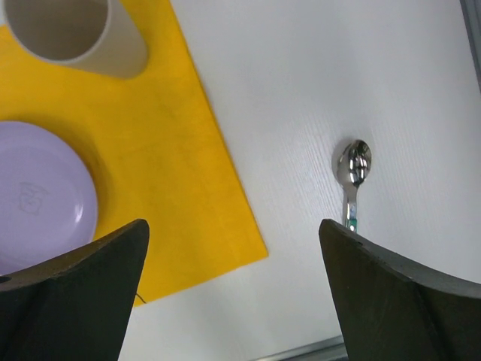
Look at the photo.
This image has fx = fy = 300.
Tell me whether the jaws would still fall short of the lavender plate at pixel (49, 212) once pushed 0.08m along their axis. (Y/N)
Y
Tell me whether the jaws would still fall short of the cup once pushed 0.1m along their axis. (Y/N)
Y
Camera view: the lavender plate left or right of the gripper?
left
